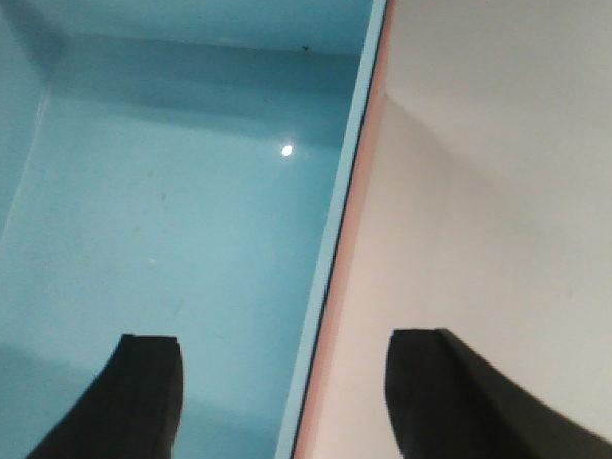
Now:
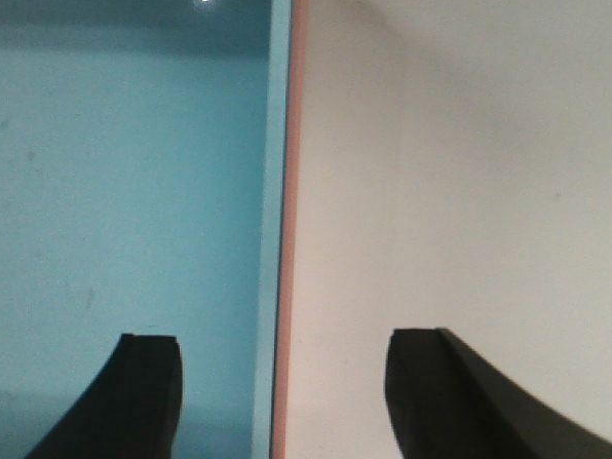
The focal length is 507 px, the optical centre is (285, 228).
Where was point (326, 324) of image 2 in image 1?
[358, 382]
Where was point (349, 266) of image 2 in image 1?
[384, 334]
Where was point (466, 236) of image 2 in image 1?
[484, 321]
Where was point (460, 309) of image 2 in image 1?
hidden
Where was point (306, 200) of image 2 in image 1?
[356, 275]
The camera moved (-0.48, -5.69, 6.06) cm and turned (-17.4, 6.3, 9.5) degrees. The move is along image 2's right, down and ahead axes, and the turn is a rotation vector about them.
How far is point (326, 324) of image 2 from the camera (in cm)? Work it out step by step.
Same point in image 1: (358, 382)
Lens distortion: small
With the camera's turn undone = (358, 382) rotated by (17.4, -6.3, -9.5) degrees = (310, 215)
Parallax in y = 215 - 324 = -109 px
Pixels from centre = 215 - 228 = -13 px
Depth = (focal length * move down - pixels from centre * move ahead) / parallax = (507 * (-5.69) - (-13) * 6.06) / (-109) = (-2884.83 - (-78.78)) / (-109) = -2806.05 / (-109) = 25.7 cm
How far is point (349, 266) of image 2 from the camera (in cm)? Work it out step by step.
Same point in image 1: (384, 334)
Lens distortion: small
With the camera's turn undone = (384, 334) rotated by (17.4, -6.3, -9.5) degrees = (329, 166)
Parallax in y = 166 - 266 = -100 px
Pixels from centre = 166 - 228 = -62 px
Depth = (focal length * move down - pixels from centre * move ahead) / parallax = (507 * (-5.69) - (-62) * 6.06) / (-100) = (-2884.83 - (-375.72)) / (-100) = -2509.11 / (-100) = 25.1 cm
